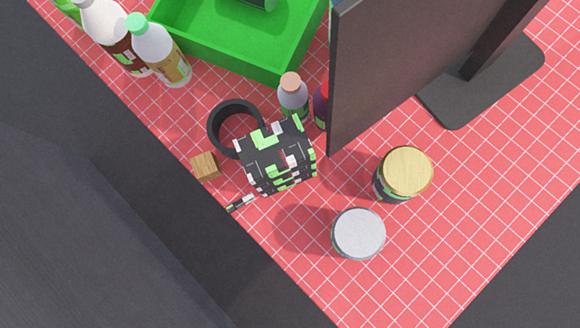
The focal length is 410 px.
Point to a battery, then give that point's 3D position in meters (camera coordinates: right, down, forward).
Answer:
(241, 202), at (-0.081, 0.064, 0.677)

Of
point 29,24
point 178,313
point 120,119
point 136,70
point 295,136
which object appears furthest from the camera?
point 29,24

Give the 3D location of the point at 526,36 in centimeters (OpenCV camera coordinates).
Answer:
(40.7, -22.0, 70.6)

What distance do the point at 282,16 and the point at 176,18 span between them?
0.199 metres

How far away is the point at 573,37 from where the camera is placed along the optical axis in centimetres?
71.0

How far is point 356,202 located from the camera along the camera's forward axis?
67.7 centimetres

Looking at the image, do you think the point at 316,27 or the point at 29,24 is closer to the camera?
the point at 316,27

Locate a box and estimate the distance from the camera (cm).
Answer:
(277, 156), 53.8 cm

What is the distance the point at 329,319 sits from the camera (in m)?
1.274

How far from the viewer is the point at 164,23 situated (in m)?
0.740

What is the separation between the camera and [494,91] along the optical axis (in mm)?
689

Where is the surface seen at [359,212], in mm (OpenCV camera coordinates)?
(96, 67, 565)

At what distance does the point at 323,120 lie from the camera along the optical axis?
64.8cm

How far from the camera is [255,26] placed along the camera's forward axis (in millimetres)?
757

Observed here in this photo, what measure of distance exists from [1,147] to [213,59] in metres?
0.588

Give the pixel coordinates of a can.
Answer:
(402,174)

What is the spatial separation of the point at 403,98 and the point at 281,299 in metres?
0.895

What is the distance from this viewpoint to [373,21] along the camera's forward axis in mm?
287

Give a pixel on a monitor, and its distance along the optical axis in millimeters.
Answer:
[420,50], 434 millimeters

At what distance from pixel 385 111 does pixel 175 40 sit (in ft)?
1.271

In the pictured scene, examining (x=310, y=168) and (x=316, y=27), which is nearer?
(x=310, y=168)
